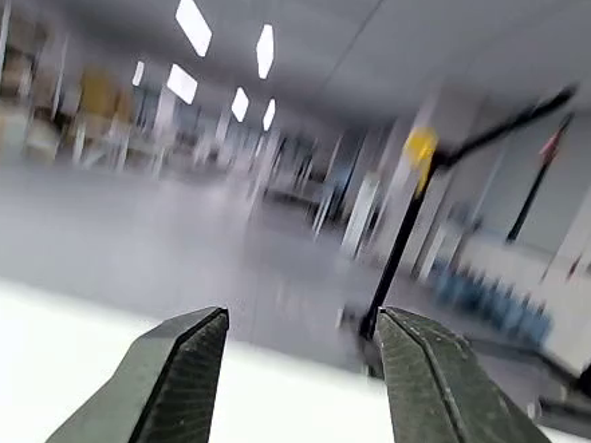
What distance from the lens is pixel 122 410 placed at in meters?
0.06

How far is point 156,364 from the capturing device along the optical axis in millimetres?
68

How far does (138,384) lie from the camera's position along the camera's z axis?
0.06 m

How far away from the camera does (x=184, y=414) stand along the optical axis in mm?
70

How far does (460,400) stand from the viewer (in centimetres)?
5.9

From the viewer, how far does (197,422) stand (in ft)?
0.25

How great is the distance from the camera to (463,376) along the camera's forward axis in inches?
2.51

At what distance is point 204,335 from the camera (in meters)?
0.08

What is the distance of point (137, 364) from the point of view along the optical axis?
68mm
